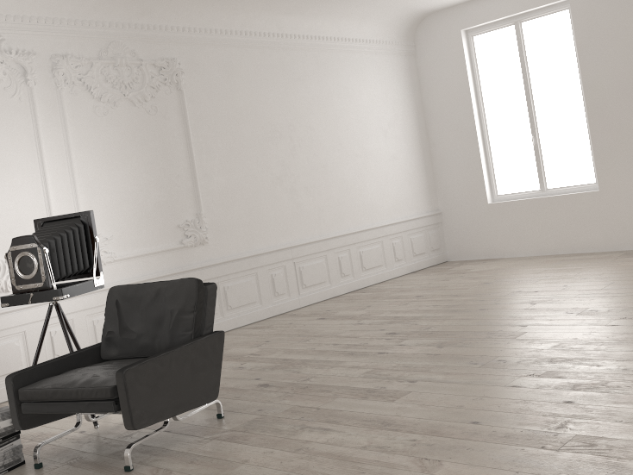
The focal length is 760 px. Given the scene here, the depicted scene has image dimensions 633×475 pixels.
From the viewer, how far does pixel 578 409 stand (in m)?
4.18

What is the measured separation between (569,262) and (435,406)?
5589 millimetres

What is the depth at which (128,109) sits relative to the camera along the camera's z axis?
8033mm

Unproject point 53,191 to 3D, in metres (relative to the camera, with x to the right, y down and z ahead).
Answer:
(-2.49, -0.44, 7.40)

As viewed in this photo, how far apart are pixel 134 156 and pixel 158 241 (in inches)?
36.6

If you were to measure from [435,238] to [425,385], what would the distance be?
6.68 meters

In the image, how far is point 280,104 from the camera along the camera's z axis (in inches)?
377

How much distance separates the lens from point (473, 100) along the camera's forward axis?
11.1m

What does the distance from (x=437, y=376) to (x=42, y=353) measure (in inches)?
151

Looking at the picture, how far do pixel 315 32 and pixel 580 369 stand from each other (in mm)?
6537

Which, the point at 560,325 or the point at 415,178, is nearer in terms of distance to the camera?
the point at 560,325

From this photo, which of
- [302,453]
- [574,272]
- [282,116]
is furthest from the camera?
[282,116]

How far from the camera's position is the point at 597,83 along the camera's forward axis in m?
9.77

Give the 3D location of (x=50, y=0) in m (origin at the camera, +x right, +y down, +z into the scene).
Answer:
(-2.57, -2.29, 7.39)

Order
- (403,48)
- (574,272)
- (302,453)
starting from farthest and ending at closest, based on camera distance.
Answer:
(403,48) > (574,272) > (302,453)

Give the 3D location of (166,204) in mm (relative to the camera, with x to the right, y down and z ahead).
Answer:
(-1599, -358, 8293)

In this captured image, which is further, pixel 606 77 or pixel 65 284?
pixel 606 77

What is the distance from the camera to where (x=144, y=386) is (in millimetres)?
4498

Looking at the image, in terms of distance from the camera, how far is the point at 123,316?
5.34m

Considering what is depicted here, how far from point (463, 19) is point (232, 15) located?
12.5ft

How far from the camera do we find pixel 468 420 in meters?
4.32

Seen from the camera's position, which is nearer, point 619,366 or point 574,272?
point 619,366

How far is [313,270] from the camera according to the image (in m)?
9.76
